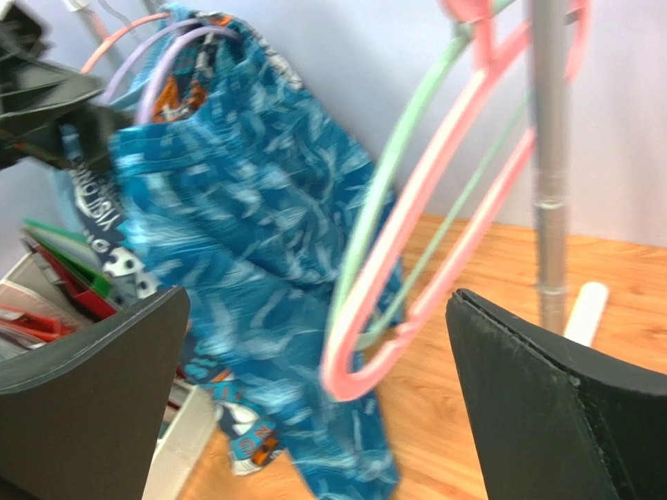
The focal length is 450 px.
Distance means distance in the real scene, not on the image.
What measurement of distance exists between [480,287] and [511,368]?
643mm

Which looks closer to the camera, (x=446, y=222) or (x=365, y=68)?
(x=365, y=68)

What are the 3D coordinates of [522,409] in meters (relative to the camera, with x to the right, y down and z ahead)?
(0.040, 0.034, 0.097)

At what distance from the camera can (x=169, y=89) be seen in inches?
20.68

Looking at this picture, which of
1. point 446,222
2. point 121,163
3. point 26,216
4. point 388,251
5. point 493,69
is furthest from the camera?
point 446,222

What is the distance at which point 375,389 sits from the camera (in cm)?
65.2

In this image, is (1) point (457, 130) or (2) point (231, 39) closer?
(1) point (457, 130)

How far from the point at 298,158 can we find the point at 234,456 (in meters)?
0.416

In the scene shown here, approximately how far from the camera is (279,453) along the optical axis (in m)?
0.628

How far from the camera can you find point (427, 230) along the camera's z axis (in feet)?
2.697

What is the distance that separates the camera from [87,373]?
86 mm

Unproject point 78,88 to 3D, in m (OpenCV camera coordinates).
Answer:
(-0.193, -0.122, 0.328)

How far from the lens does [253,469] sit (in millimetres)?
611

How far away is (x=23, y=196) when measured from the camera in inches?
24.58

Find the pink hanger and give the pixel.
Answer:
(351, 383)

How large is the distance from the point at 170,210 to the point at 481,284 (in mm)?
501

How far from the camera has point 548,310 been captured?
41.8 cm

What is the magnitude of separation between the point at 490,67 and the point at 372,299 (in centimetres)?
17.1
